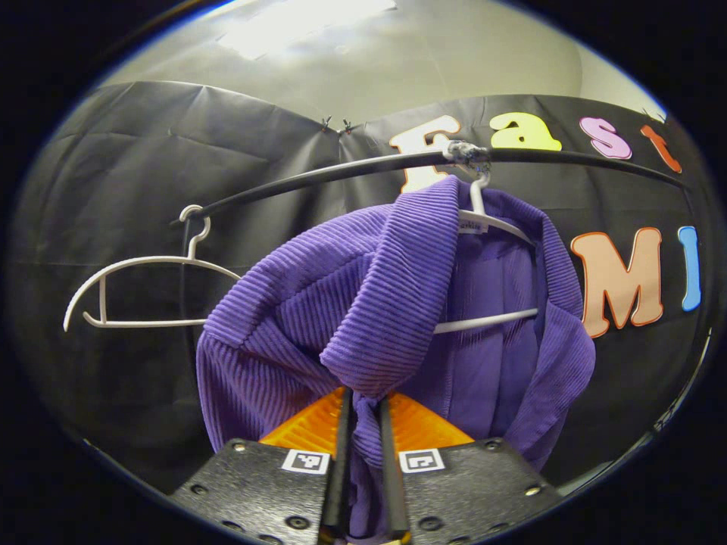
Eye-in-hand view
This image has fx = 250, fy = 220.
the black rail at pixel x=335, y=173 range from camera - 0.220 m
the spot at x=469, y=208 camera depth - 0.185 m
depth at the spot at x=394, y=278 - 0.115 m
z offset the spot at x=255, y=159 from the spot at x=414, y=284 - 0.478 m
depth to the spot at x=244, y=299 - 0.118 m
